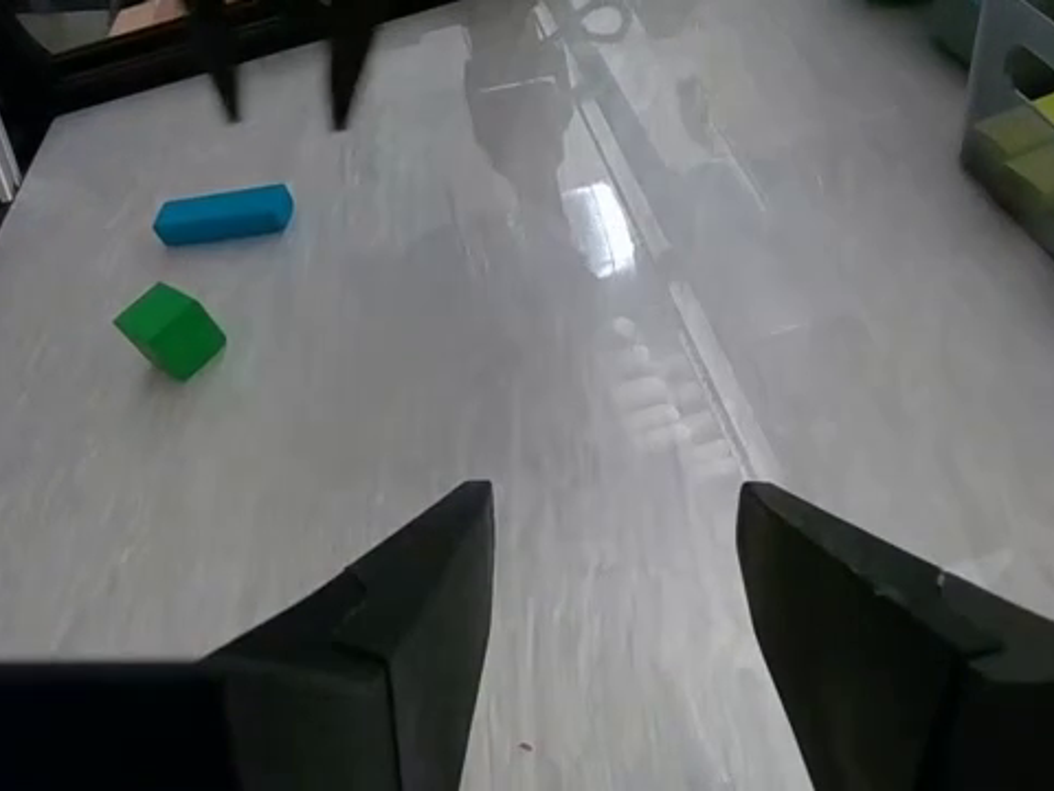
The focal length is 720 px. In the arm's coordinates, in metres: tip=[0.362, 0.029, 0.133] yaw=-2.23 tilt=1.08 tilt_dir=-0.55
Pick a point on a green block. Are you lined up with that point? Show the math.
Green block: at (163, 321)
Where the gripper would land if lowered straight down: (670, 755)
Offset right in the picture ≈ -0.204 m
Offset up in the picture ≈ 0.180 m
Picture right, in the arm's axes = (cos(yaw), sin(yaw)) = (cos(-2.23), sin(-2.23)) = (-0.612, -0.790)
Picture up, in the arm's axes = (-sin(yaw), cos(yaw)) = (0.790, -0.612)
Move = offset right × picture right + offset up × picture up = -0.204 × (-0.612, -0.790) + 0.180 × (0.790, -0.612) = (0.267, 0.051) m
Target = tip + move = (0.362, 0.029) + (0.267, 0.051) = (0.629, 0.080) m
Length of the move = √(0.267² + 0.051²) = 0.272 m
Lined up (within 0.02 m)? 0.272 ≥ 0.02, so no
